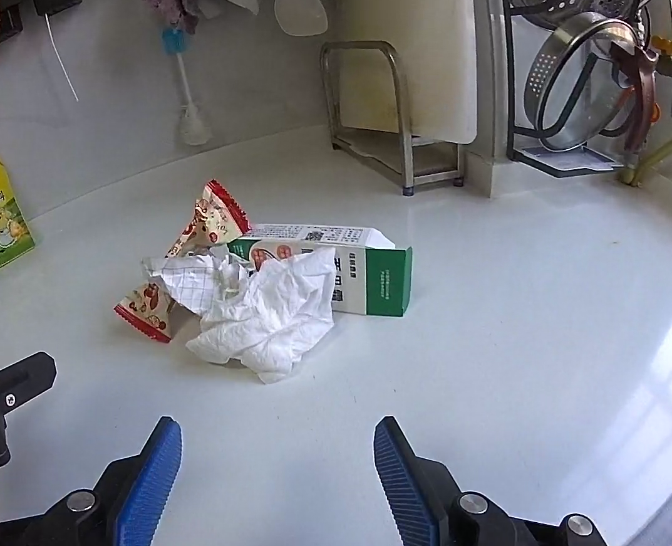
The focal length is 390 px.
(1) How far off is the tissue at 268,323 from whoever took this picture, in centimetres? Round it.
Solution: 22 centimetres
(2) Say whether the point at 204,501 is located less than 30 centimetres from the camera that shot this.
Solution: Yes
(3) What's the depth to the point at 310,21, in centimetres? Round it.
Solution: 43 centimetres
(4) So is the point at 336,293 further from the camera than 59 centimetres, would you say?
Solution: No
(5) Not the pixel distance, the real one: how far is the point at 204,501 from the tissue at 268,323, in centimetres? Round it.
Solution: 11 centimetres
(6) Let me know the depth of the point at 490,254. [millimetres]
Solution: 314 millimetres
